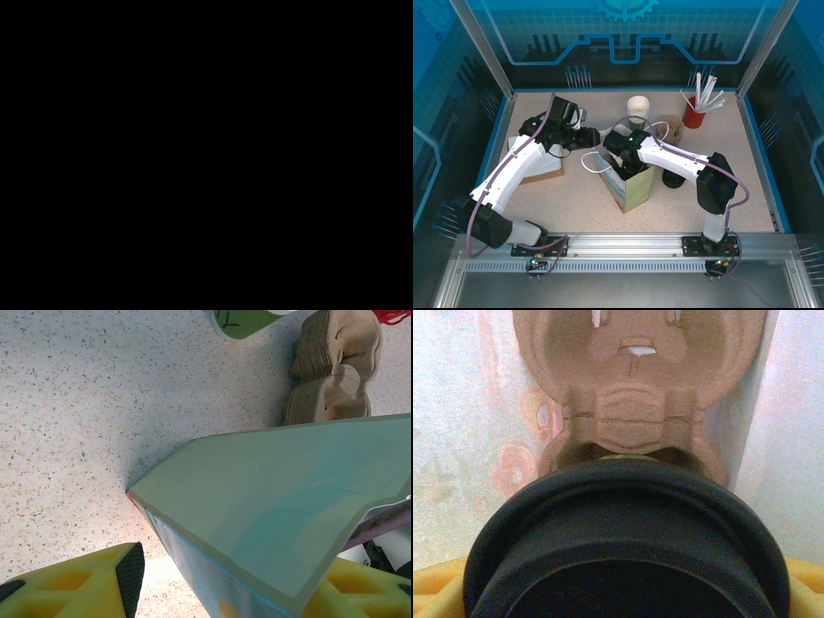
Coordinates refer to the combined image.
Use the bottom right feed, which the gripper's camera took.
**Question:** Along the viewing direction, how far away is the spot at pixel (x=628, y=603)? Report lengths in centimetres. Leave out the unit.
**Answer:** 5.7

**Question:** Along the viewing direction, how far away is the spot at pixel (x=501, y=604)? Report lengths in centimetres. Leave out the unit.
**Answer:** 5.5

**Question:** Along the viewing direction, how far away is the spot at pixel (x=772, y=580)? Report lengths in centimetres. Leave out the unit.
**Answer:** 6.8

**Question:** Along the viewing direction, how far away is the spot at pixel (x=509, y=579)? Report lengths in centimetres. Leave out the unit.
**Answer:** 5.3

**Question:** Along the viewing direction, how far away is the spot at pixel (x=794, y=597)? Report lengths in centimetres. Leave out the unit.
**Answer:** 6.1

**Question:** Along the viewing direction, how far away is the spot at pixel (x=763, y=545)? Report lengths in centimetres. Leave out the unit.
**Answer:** 6.5

